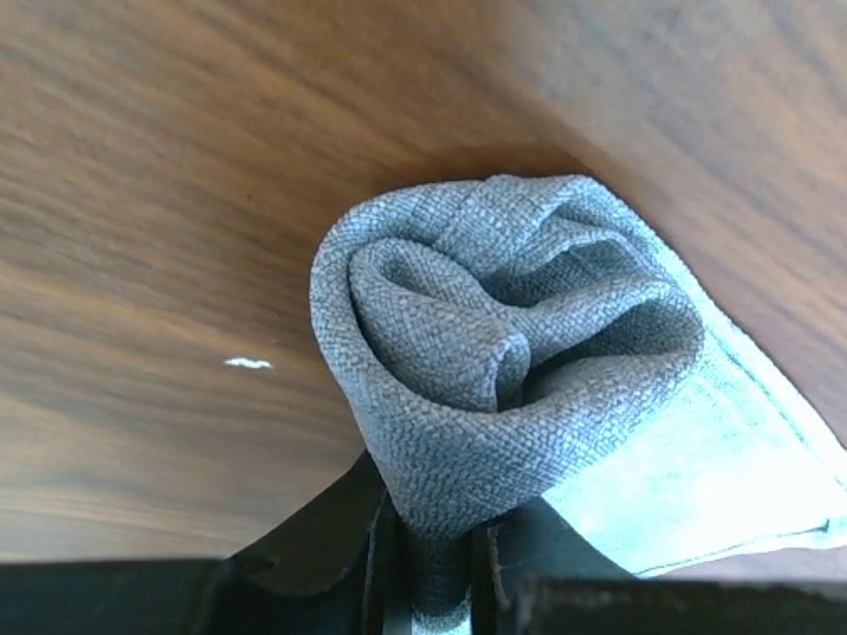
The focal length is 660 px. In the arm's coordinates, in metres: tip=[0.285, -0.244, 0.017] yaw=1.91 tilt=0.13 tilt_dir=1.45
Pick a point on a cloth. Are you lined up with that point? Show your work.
Cloth: at (523, 348)
Spot straight below the gripper: (444, 411)
Gap right in the picture: about 0.010 m
Gap up in the picture: about 0.057 m
Picture right, in the arm's axes = (cos(yaw), sin(yaw)) = (cos(1.91), sin(1.91)) = (-0.333, 0.943)
Picture up, in the arm's axes = (-sin(yaw), cos(yaw)) = (-0.943, -0.333)
Move = gap right * picture right + gap up * picture up = 0.010 * (-0.333, 0.943) + 0.057 * (-0.943, -0.333) = (-0.057, -0.010) m
New position = tip + move = (0.285, -0.244) + (-0.057, -0.010) = (0.228, -0.254) m
Distance to move = sqrt((-0.057)^2 + (-0.010)^2) = 0.058 m
Lined up (within 0.02 m)? 0.058 >= 0.02, so no
